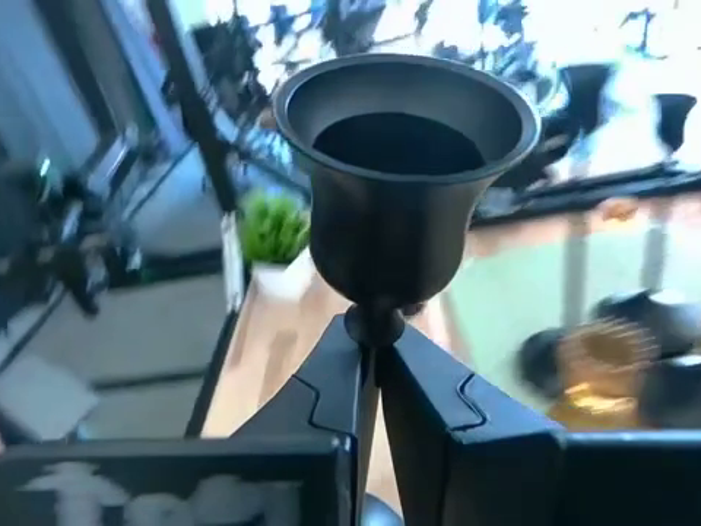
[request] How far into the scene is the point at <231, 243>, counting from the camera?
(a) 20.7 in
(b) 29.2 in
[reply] (b) 29.2 in
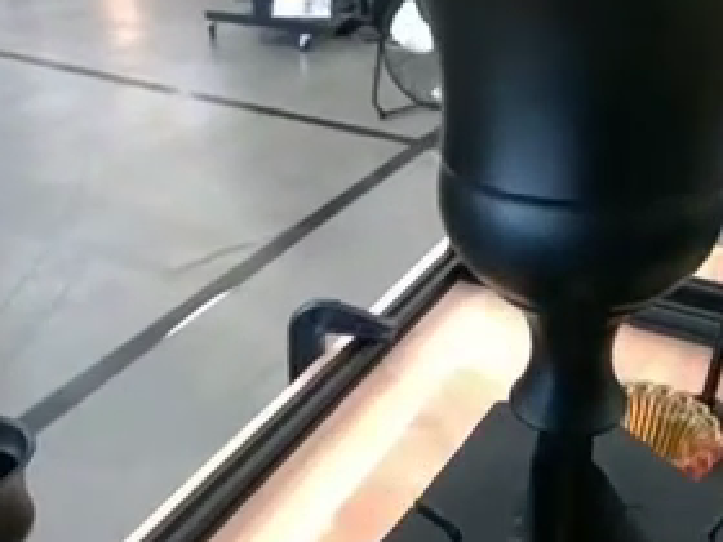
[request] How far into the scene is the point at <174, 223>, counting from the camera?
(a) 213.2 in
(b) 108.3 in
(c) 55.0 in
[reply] (b) 108.3 in
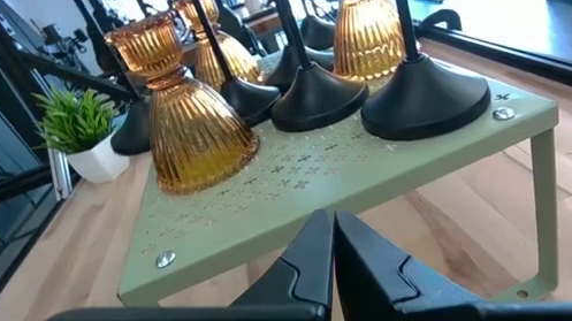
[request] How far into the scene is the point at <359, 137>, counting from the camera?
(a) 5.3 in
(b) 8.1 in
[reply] (b) 8.1 in
